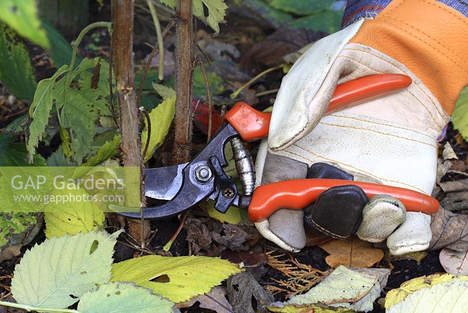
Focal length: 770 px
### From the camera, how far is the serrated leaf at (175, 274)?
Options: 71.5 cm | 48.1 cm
48.1 cm

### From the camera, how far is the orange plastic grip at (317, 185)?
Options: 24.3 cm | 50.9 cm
50.9 cm

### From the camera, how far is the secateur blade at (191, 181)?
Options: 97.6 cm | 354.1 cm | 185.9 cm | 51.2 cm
51.2 cm

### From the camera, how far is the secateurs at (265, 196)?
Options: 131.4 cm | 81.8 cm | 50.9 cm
50.9 cm

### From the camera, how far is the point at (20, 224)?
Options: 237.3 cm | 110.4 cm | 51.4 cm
51.4 cm

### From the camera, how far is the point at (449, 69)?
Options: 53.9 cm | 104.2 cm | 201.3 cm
53.9 cm

